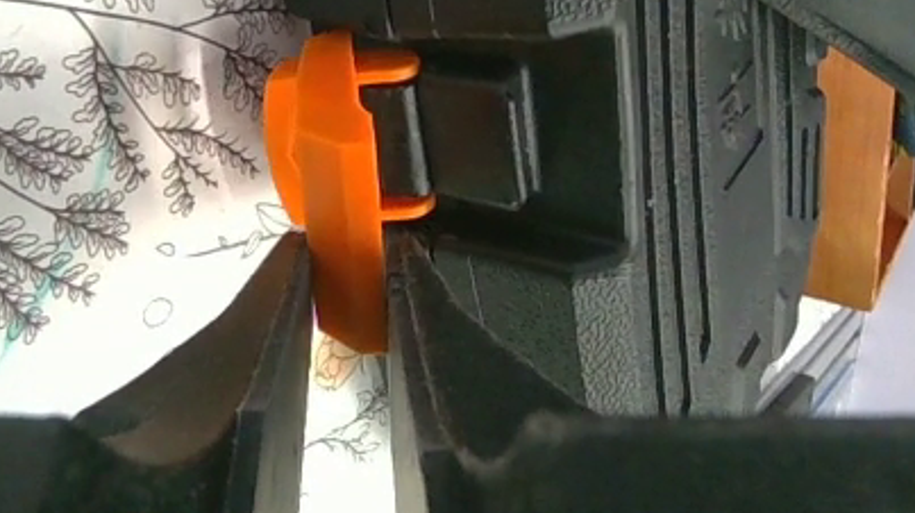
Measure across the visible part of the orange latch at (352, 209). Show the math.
Actual size ≈ 5.1 cm
Edge pixels: (335, 32), (367, 352)
Apparent size = √((367 − 335)² + (352 − 32)²) = 322 px
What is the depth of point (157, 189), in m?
0.155
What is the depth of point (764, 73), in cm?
20.5
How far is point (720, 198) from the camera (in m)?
0.189
